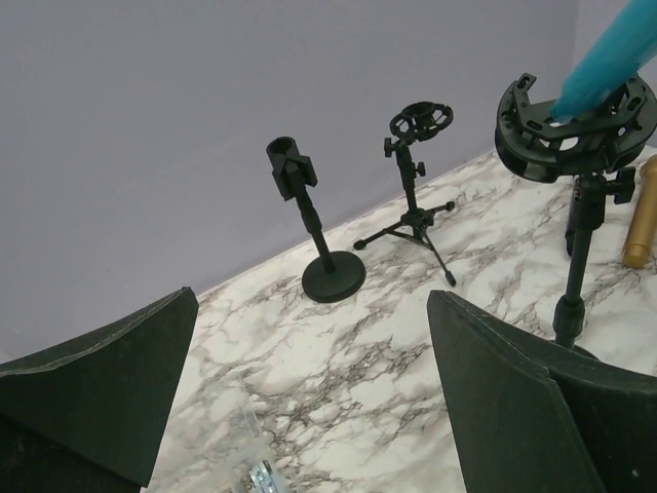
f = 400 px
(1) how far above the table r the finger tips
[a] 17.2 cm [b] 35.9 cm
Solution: [b]
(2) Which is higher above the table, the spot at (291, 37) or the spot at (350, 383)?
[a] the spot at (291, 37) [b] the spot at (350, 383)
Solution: [a]
